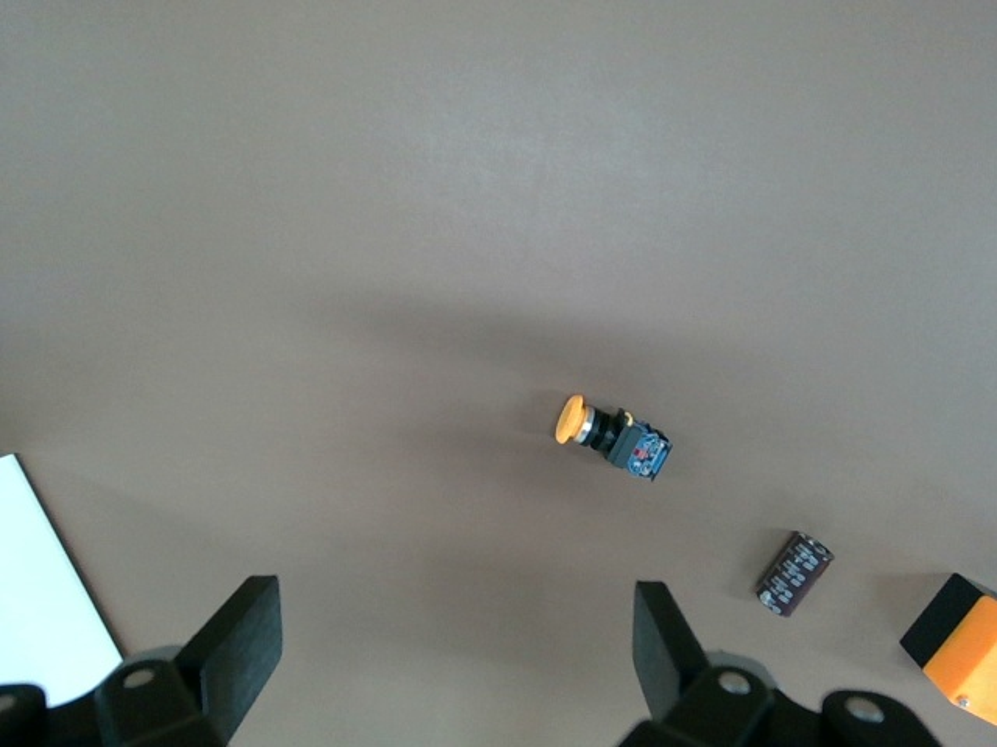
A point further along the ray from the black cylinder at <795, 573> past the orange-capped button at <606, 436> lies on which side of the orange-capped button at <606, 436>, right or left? left
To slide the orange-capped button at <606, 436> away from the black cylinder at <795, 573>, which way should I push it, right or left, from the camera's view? left
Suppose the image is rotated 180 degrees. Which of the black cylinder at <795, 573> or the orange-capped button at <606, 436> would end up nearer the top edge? the black cylinder
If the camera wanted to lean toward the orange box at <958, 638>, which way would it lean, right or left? right
